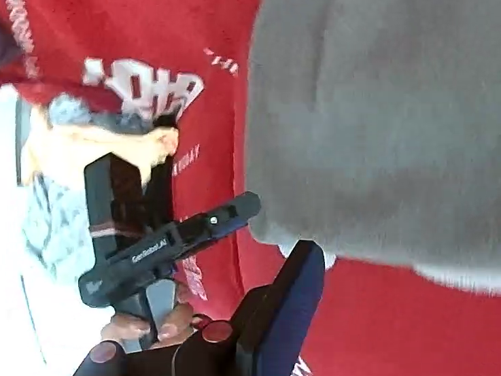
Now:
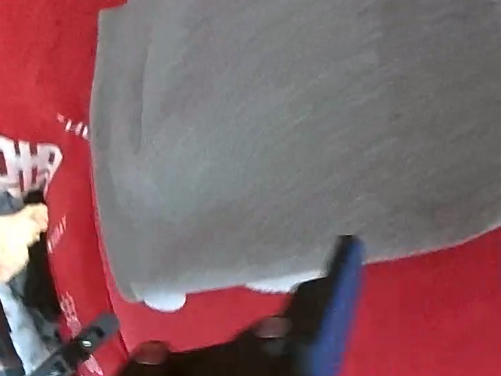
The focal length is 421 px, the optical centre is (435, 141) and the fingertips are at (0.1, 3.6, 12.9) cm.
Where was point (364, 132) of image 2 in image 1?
out of view
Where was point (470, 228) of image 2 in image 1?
out of view
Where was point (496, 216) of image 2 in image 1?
out of view
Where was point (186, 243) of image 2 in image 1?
[353, 203]
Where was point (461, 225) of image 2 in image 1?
out of view
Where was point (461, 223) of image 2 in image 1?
out of view
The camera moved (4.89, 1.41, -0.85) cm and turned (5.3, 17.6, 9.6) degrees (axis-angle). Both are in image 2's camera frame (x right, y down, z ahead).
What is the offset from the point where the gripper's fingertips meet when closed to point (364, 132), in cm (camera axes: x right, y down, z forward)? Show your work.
Same point in image 1: out of view, so can't triangulate
Depth by eye ≈ 17.1 cm
Right of the camera = (x − centre x) × depth ÷ focal length = (364 − 435) × 17.1 ÷ 421 = -2.9 cm
Down from the camera = (y − centre y) × depth ÷ focal length = (132 − 141) × 17.1 ÷ 421 = -0.4 cm
From the fingertips = (right, down, depth) − fingertips = (-2.9, -0.4, 17.1) − (0.1, 3.6, 12.9) = (-3.0, -4.0, 4.2) cm
If I closed now, would that point be between the fingertips? no
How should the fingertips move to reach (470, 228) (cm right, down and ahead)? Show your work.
Same point in image 1: out of view, so can't triangulate
Depth by eye ≈ 15.2 cm
Right of the camera = (x − centre x) × depth ÷ focal length = (470 − 435) × 15.2 ÷ 421 = 1.3 cm
Down from the camera = (y − centre y) × depth ÷ focal length = (228 − 141) × 15.2 ÷ 421 = 3.1 cm
From the fingertips = (right, down, depth) − fingertips = (1.3, 3.1, 15.2) − (0.1, 3.6, 12.9) = (1.2, -0.5, 2.3) cm
If I closed now, would that point be between the fingertips? no
